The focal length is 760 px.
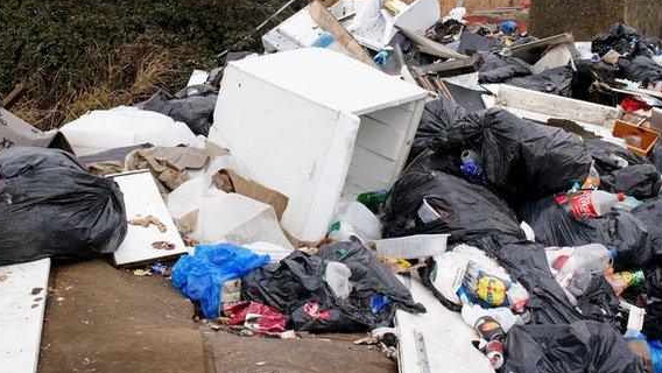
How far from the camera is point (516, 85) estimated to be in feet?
22.0

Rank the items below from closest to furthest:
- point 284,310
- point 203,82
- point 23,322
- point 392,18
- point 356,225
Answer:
point 23,322, point 284,310, point 356,225, point 203,82, point 392,18

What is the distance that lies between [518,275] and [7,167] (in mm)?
2295

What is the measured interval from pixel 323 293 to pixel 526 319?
0.93 metres

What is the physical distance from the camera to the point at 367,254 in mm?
3387

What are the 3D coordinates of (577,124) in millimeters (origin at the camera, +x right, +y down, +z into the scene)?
(1902, -479, 5710)

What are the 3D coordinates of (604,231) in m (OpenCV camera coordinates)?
(1.47, 0.24, 4.01)

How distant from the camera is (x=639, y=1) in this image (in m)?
8.95

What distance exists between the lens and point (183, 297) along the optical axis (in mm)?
3095

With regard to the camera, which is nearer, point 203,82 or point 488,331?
point 488,331

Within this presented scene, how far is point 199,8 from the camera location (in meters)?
7.46

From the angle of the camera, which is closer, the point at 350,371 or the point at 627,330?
the point at 350,371

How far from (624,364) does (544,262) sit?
0.85 metres

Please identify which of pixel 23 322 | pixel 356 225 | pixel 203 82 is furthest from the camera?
pixel 203 82

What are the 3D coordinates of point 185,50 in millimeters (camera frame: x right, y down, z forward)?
(-1352, -1275, 7151)

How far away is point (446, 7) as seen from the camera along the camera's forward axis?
1209 centimetres

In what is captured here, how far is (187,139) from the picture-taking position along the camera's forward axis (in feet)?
15.7

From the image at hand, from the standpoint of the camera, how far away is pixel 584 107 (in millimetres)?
5960

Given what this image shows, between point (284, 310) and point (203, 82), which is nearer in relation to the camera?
point (284, 310)

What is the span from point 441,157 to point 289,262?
151 centimetres

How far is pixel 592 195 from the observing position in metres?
4.16

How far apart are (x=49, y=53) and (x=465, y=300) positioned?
4.75m

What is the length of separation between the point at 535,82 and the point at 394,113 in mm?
3001
